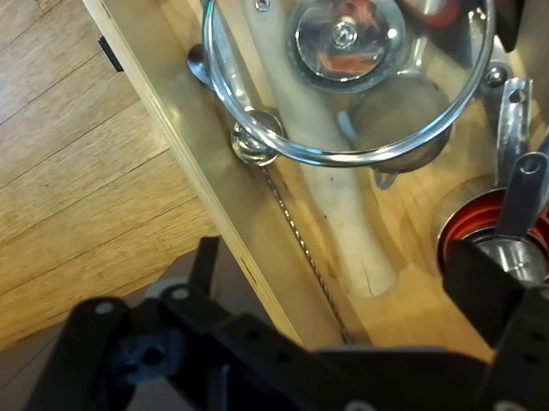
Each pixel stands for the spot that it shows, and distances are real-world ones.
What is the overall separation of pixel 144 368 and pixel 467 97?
0.742 ft

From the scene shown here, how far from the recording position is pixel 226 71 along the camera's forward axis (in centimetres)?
26.2

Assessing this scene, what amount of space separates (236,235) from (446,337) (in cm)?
22.6

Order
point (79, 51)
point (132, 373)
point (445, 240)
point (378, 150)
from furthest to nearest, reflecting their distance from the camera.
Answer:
1. point (79, 51)
2. point (445, 240)
3. point (378, 150)
4. point (132, 373)

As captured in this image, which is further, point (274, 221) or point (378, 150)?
point (274, 221)

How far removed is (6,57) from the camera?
1.051m

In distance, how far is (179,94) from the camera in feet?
0.958

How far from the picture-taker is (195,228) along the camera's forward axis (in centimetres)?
113.2

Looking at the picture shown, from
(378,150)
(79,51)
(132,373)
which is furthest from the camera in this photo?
(79,51)

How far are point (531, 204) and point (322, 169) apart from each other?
0.429 ft

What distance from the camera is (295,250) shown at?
0.377 m

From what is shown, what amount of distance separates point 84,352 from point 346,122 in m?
0.263

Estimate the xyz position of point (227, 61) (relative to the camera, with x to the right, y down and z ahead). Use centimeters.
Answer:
(-3.2, -9.8, 28.6)

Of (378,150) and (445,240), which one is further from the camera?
(445,240)

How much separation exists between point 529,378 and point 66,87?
1.177 m

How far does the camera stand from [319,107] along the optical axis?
0.297 m

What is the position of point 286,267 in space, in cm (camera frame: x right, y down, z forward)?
(0.9, 5.0, 33.9)

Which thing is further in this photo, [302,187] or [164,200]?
[164,200]

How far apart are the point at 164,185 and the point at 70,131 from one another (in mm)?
291

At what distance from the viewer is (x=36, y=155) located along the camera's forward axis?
114.2cm

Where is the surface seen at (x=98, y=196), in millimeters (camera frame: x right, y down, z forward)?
(-493, -25, 1151)

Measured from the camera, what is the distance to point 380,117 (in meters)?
0.319

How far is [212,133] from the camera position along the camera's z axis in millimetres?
316
